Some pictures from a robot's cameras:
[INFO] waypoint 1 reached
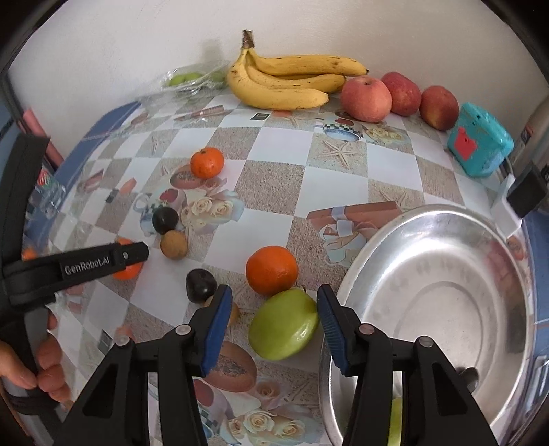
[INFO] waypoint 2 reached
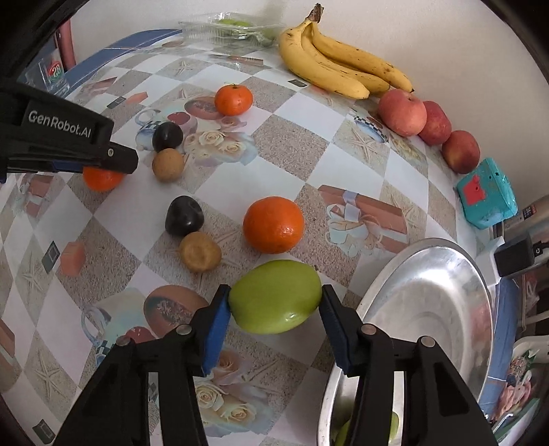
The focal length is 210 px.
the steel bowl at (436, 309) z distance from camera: 5.8 inches
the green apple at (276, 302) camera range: 3.9 inches
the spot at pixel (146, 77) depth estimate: 7.5 inches
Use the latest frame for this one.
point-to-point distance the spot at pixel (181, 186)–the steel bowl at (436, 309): 9.8 inches
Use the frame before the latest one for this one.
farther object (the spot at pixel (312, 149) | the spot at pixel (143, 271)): The spot at pixel (312, 149)
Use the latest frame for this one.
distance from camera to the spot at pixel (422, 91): 9.6 inches
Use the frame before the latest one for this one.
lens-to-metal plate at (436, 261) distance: 5.7 inches
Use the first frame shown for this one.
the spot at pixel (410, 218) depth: 5.3 inches
